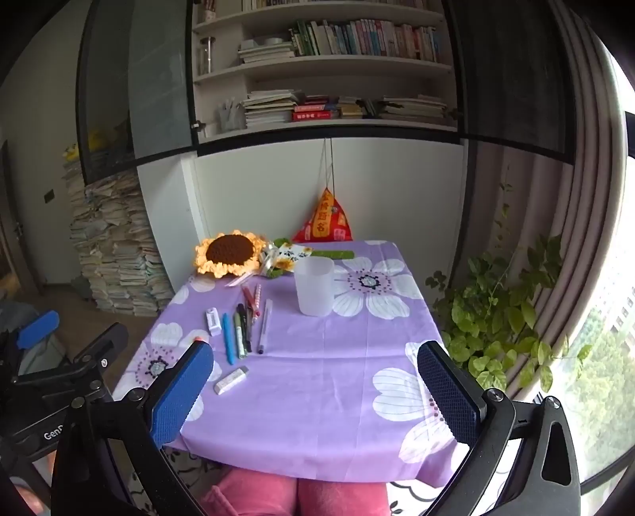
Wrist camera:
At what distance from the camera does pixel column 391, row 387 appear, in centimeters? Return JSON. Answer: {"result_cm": 31.6}
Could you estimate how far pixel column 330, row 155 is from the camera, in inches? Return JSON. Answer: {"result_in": 30.9}
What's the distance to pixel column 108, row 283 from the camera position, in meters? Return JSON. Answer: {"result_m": 1.154}
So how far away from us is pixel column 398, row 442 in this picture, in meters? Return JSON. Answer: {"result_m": 0.241}
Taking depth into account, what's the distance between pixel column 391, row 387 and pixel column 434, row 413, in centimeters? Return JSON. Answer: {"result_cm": 7.7}
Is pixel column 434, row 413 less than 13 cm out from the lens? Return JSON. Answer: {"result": false}
